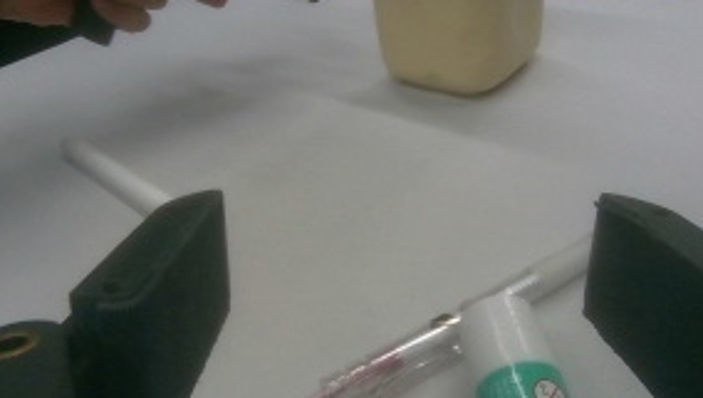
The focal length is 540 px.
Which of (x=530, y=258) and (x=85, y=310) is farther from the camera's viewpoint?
(x=530, y=258)

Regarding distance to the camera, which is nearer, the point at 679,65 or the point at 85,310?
the point at 85,310

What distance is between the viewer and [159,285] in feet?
0.224

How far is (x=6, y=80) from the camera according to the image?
46.3cm

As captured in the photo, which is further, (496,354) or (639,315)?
(496,354)

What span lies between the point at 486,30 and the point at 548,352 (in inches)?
7.54

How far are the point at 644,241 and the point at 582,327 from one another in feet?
0.370

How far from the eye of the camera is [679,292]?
0.254ft

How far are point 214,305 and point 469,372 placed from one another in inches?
4.57

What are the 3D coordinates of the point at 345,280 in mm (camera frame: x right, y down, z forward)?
(-2, 33, 220)

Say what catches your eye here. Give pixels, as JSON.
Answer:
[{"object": "clear pen", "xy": [379, 367]}]

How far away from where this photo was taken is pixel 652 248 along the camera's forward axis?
83 millimetres

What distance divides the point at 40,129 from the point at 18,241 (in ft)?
0.423

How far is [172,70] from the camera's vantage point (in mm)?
427

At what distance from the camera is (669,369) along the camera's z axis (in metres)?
0.080

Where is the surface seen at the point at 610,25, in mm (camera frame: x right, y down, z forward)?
(182, -122, 372)

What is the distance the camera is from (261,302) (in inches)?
8.59

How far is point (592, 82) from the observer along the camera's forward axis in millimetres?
313
